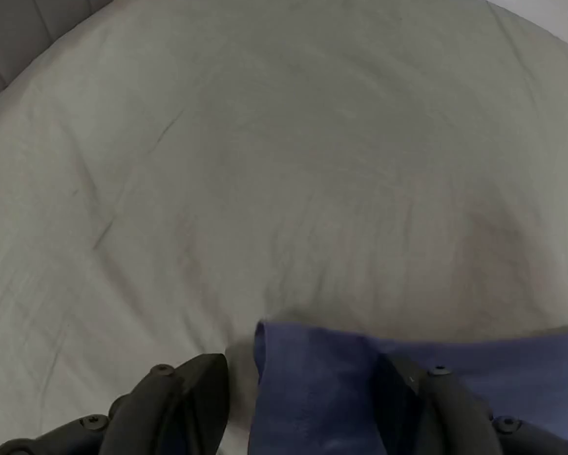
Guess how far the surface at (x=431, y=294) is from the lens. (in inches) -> It's 4.5 inches away.
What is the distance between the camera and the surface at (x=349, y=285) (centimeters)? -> Maybe 11.8 centimeters.
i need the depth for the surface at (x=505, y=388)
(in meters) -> The depth is 0.100 meters.
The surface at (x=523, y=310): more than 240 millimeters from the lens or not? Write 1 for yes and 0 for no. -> 0
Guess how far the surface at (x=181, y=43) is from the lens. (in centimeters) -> It's roughly 23.8 centimeters from the lens.
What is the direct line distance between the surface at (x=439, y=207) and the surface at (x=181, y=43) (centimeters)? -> Somewhere around 28.5 centimeters.
